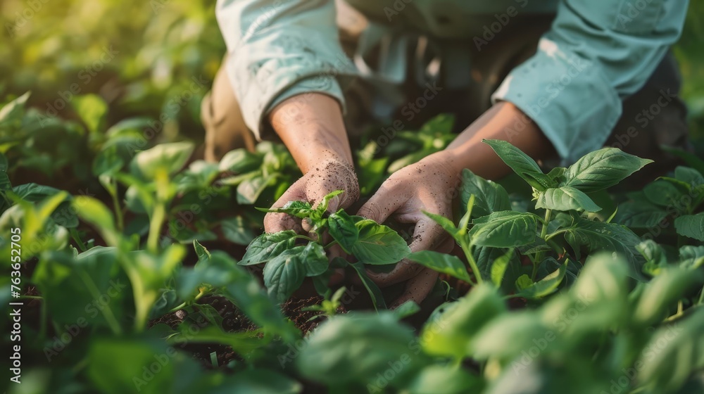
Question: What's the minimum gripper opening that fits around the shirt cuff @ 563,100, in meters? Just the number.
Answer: 0.142

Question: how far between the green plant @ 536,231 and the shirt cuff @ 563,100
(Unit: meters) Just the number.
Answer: 0.304

